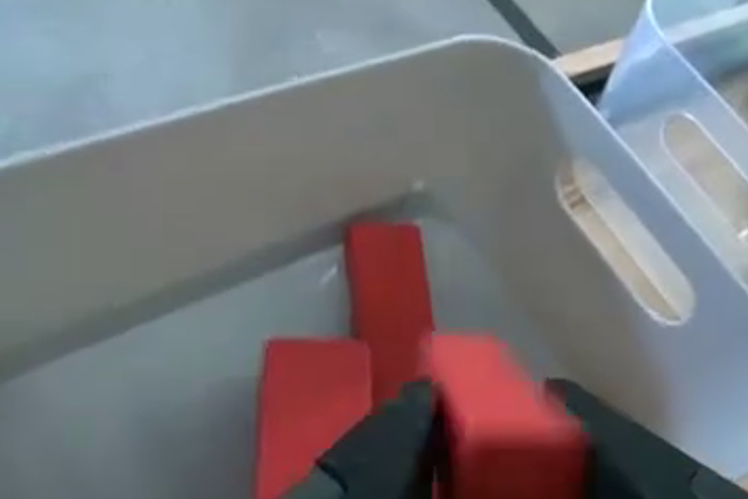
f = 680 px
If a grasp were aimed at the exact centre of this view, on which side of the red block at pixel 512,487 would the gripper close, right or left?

left

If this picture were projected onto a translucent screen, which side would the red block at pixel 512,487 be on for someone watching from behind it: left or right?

left

